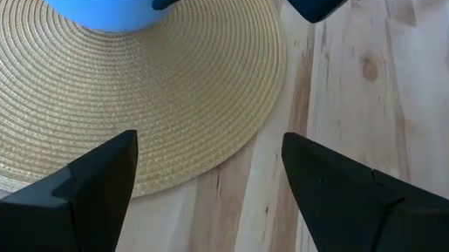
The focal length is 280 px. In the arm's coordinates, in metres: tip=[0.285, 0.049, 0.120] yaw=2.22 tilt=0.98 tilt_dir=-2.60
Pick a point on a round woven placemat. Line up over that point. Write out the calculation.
Round woven placemat: at (34, 85)
Going straight down, the gripper lands at: (178, 218)
Error right in the image ≈ -0.128 m
Error up in the image ≈ 0.098 m
Image right, in the arm's axes = (cos(yaw), sin(yaw)) = (cos(2.22), sin(2.22)) = (-0.605, 0.797)
Image up, in the arm's axes = (-sin(yaw), cos(yaw)) = (-0.797, -0.605)
Move = error right × image right + error up × image up = -0.128 × (-0.605, 0.797) + 0.098 × (-0.797, -0.605) = (-0.001, -0.161) m
Target = tip + move = (0.285, 0.049) + (-0.001, -0.161) = (0.284, -0.112) m
Length of the move = √((-0.001)² + (-0.161)²) = 0.161 m
Lined up before moving (within 0.02 m)? 0.161 ≥ 0.02, so no
